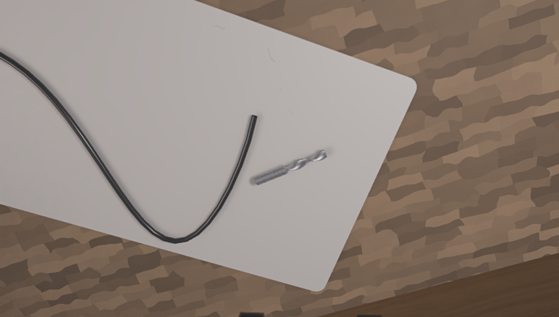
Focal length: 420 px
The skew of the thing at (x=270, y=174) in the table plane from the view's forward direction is 69 deg.
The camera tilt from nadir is 21 deg.
